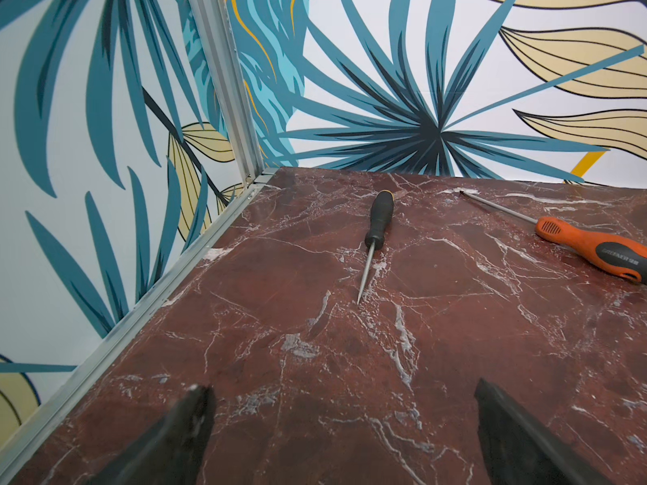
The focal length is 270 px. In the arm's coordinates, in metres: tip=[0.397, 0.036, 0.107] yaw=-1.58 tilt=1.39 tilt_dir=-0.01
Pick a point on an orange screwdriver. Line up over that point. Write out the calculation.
Orange screwdriver: pixel (615, 253)
Where the gripper would land: (345, 480)
Error right in the picture ≈ 0.240 m
Error up in the picture ≈ 0.139 m
Picture right, in the arm's axes = (cos(yaw), sin(yaw)) = (cos(-1.58), sin(-1.58)) = (-0.009, -1.000)
Picture up, in the arm's axes = (-sin(yaw), cos(yaw)) = (1.000, -0.009)
Move = error right × picture right + error up × picture up = 0.240 × (-0.009, -1.000) + 0.139 × (1.000, -0.009) = (0.137, -0.241) m
Target = tip + move = (0.397, 0.036) + (0.137, -0.241) = (0.534, -0.205) m
Length of the move = √(0.137² + (-0.241)²) = 0.277 m
Lined up before moving (within 0.02 m)? 0.277 ≥ 0.02, so no
